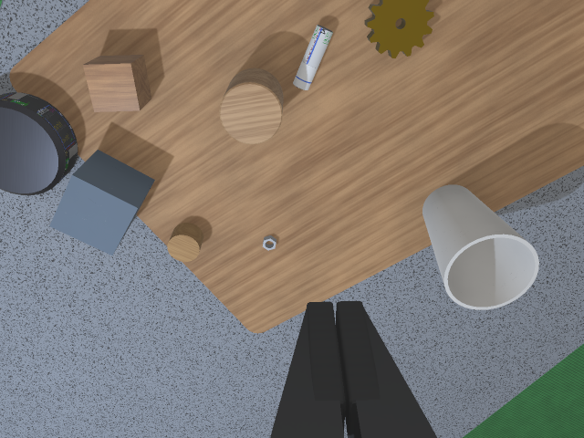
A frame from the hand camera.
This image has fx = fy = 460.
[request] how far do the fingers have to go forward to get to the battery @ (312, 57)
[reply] 0.288 m in the pointing direction.
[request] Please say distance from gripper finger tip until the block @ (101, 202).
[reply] About 0.311 m straight-line.
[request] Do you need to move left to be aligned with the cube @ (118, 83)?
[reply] yes
